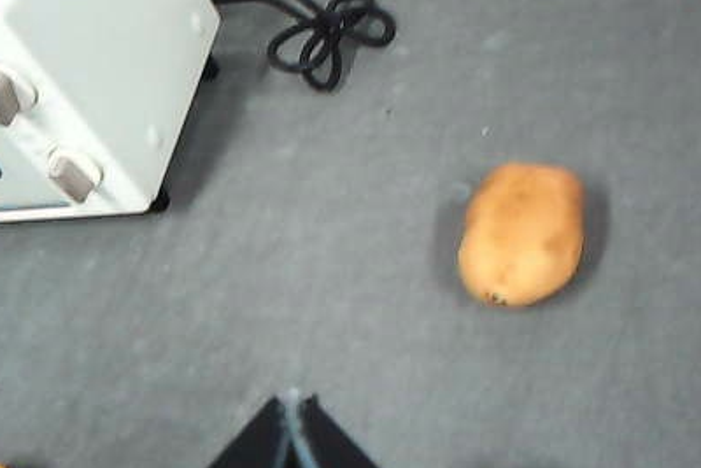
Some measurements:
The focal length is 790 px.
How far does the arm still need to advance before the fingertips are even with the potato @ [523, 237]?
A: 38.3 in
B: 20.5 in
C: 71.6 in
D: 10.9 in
D
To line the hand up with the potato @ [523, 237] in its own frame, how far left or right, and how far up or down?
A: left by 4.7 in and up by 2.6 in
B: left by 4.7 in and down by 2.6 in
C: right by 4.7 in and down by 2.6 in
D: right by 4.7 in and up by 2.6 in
C
